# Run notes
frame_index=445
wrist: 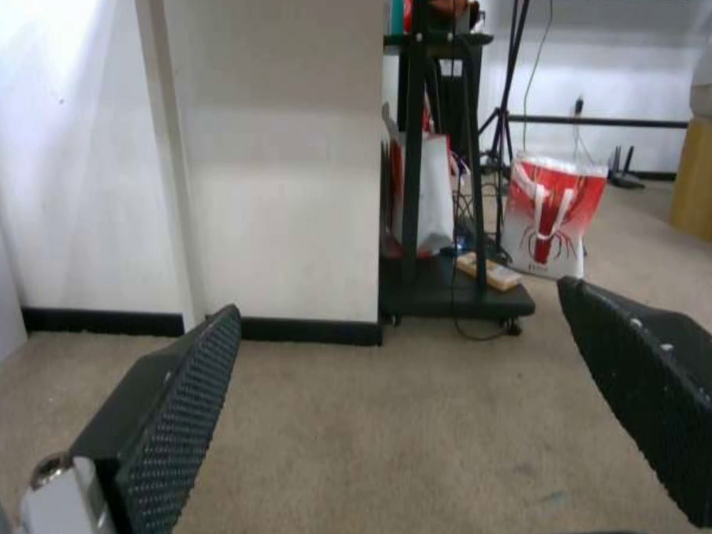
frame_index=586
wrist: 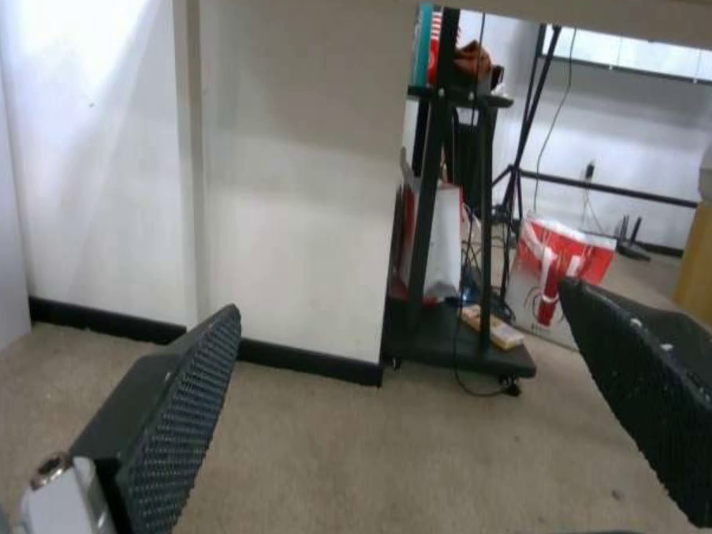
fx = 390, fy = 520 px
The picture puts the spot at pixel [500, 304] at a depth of 135.0 centimetres.
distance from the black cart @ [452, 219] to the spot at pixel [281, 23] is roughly 59.5 centimetres
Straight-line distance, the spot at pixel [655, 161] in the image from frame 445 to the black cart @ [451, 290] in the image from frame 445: 272.7 centimetres.
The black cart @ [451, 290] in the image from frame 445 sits 104.6 centimetres from the camera.
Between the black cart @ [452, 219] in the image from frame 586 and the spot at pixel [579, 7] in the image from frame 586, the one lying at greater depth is the black cart @ [452, 219] in the image from frame 586.
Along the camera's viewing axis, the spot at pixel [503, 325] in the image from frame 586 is 112.3 centimetres out.
